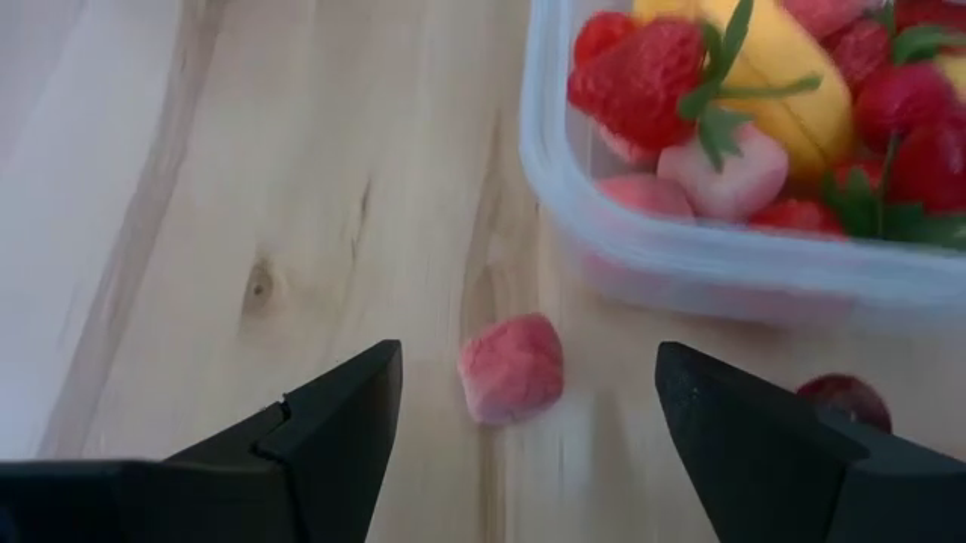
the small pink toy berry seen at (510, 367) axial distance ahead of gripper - 0.6 centimetres
